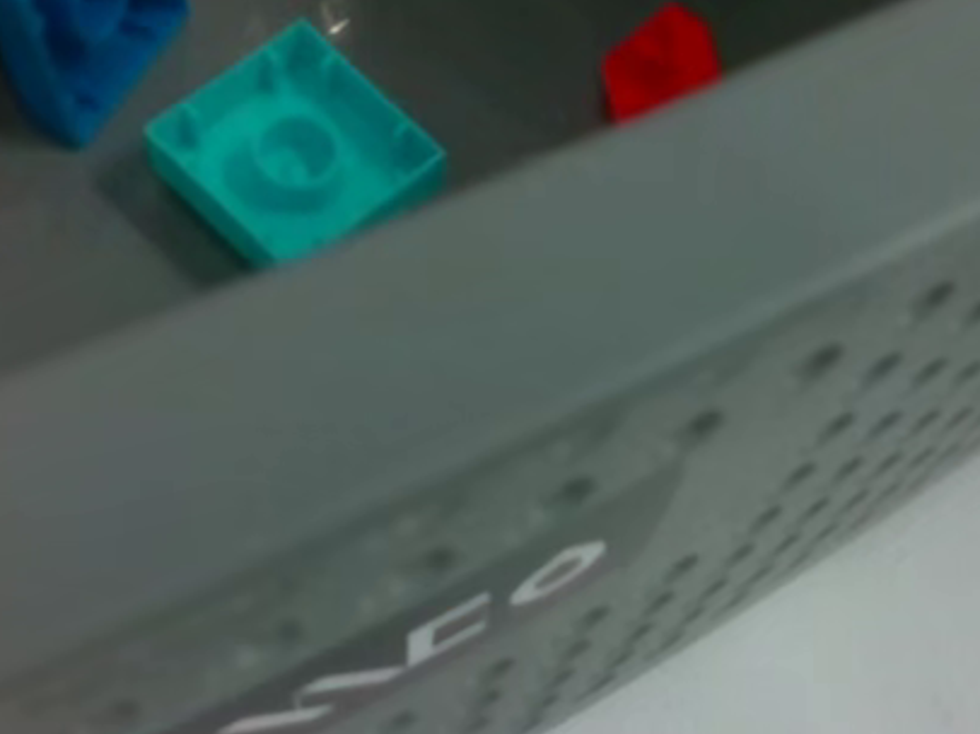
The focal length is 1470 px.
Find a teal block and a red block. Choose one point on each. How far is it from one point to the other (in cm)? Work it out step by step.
Teal block: pixel (290, 146), depth ~ 22.1 cm
Red block: pixel (657, 59), depth ~ 23.2 cm
Difference in the image plane ~ 5.8 cm
Depth difference = 23.2 - 22.1 = 1.1 cm
Distance = sqrt(difference in the image plane**2 + depth difference**2) = sqrt(5.8**2 + 1.1**2) = 5.9 cm
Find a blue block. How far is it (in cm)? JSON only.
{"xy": [73, 22], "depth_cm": 21.2}
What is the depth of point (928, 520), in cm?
23.2
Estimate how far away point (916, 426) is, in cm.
14.1
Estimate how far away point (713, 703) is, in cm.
21.6
